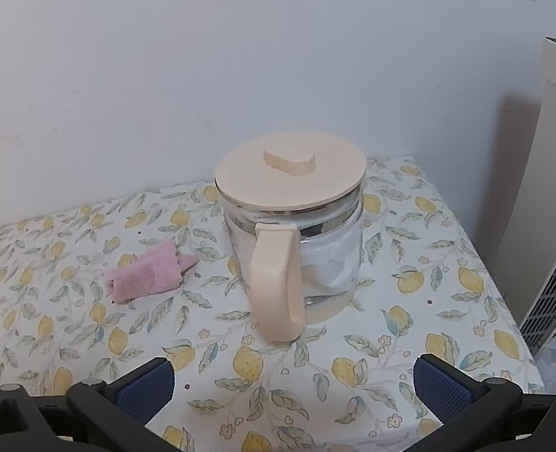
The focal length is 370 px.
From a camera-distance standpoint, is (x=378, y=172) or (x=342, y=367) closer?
(x=342, y=367)

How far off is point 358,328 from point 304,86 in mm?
430

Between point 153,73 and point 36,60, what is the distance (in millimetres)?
225

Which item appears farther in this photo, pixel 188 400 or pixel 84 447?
pixel 188 400

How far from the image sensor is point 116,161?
67.5 cm

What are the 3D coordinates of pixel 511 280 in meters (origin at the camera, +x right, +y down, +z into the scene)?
(0.475, 0.099, 0.660)

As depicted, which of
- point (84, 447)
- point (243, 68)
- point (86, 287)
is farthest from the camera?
point (243, 68)

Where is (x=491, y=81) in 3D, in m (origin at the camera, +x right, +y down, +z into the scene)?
(0.420, -0.305, 0.633)

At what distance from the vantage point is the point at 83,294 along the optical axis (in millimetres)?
502

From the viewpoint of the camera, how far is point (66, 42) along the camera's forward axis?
20.34 inches

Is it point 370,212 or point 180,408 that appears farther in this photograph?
point 370,212

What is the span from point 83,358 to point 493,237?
0.961m

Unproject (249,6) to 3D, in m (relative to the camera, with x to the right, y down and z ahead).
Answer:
(-0.049, -0.359, 0.539)

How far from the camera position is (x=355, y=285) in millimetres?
451

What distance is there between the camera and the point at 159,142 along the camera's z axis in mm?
669

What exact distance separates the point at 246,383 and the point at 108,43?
56.6cm

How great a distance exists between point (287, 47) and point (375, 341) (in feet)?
1.586

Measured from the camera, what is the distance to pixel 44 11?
469 millimetres

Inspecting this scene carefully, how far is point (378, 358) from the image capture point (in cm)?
38.0

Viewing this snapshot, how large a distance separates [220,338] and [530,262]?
56.1 centimetres

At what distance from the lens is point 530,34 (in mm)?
558

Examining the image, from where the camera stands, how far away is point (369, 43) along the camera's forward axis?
0.593 metres

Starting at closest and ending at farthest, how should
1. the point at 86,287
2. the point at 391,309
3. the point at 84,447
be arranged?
1. the point at 84,447
2. the point at 391,309
3. the point at 86,287
